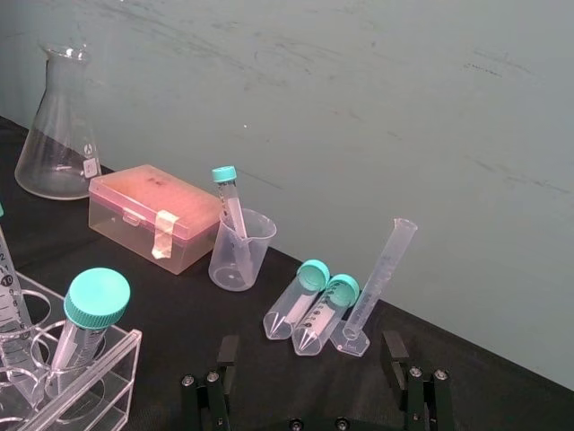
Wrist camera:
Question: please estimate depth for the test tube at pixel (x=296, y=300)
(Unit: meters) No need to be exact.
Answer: 0.35 meters.

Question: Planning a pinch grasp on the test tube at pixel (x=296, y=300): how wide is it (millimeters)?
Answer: 31 millimeters.

